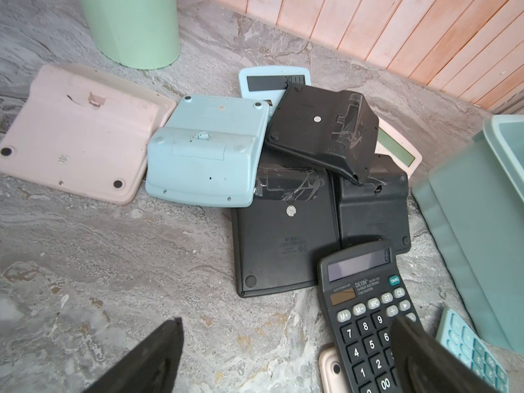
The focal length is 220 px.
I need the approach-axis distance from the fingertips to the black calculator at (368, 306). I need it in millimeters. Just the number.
109
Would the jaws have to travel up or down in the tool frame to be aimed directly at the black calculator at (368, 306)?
down
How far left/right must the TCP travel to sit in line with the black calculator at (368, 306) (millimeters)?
right 93
